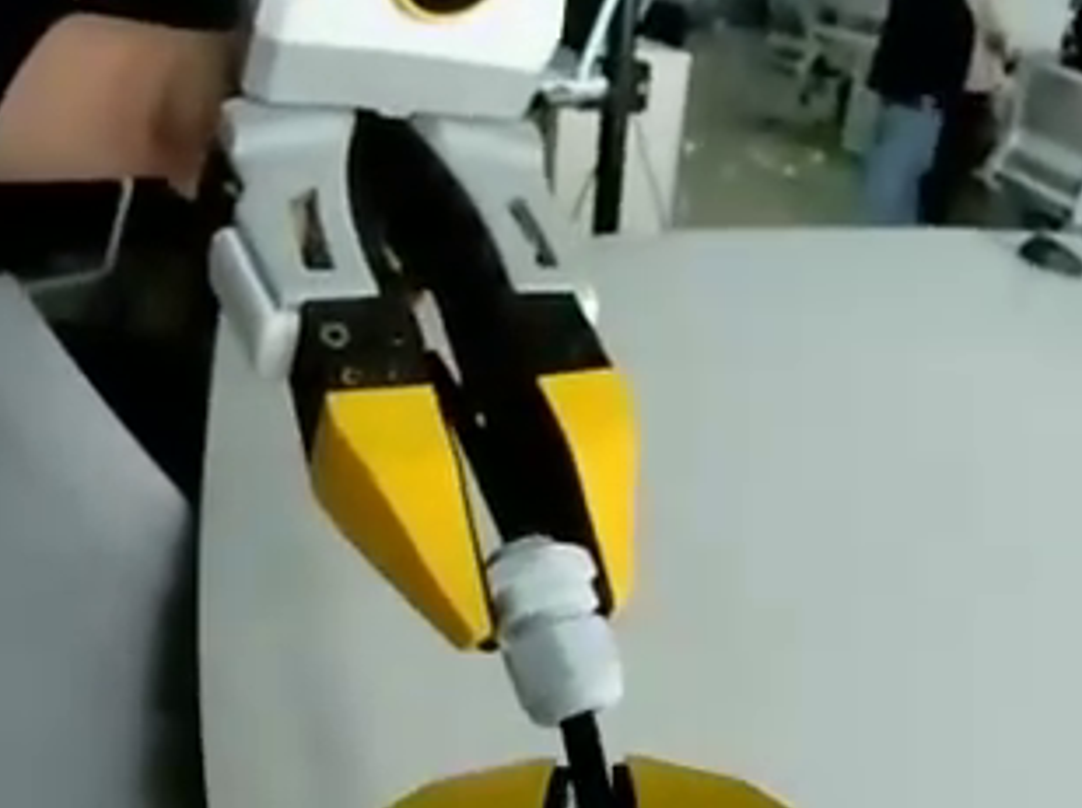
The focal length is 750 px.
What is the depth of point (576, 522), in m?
0.14
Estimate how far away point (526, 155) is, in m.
0.19
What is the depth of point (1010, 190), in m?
2.33
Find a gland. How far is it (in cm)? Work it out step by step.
Location: (551, 620)
Endpoints: (498, 647), (602, 615)
Apparent size = √((602 - 498)² + (647 - 615)²) = 109 px
True size ≈ 1.8 cm
Distance = focal length · true size / apparent size = 750 · 1.8 / 109 = 12.4 cm
